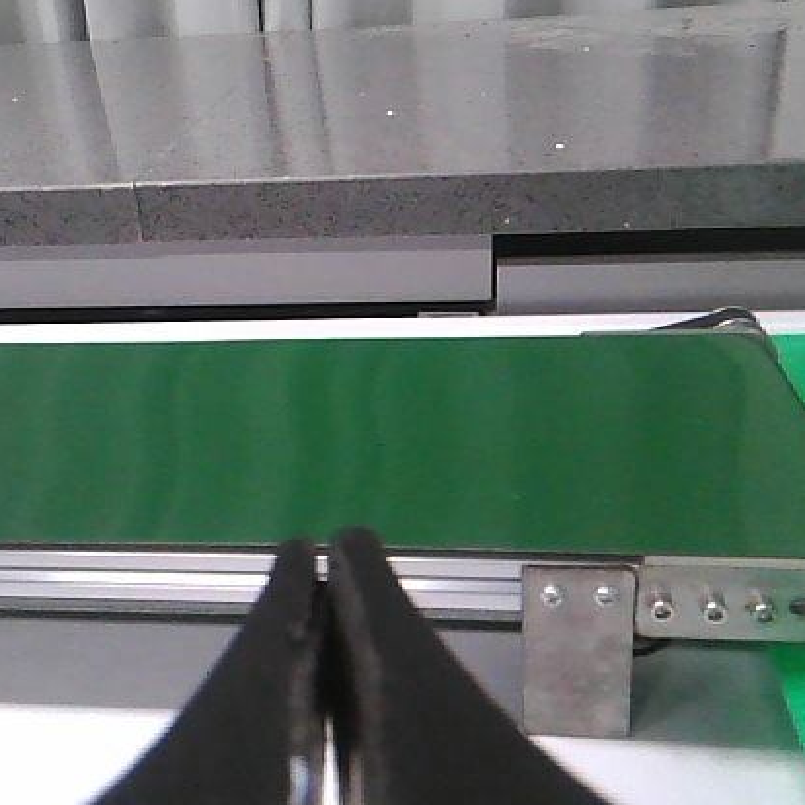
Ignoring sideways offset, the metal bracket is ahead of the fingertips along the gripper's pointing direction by 134 mm.
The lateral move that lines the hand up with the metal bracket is 73 mm right.
